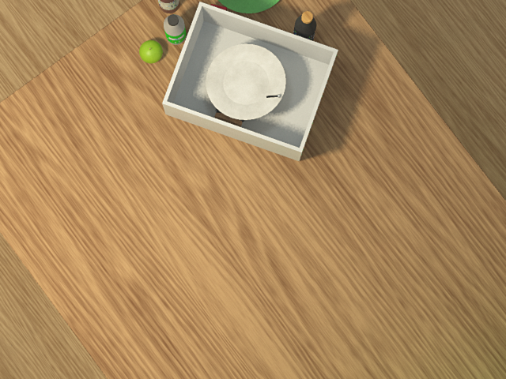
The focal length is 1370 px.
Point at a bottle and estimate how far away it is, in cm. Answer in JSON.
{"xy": [305, 26], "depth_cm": 371.5}
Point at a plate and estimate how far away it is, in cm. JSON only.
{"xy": [245, 81], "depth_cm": 378.5}
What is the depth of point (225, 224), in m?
3.833
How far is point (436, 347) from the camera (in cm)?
379.6
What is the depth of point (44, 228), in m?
3.828
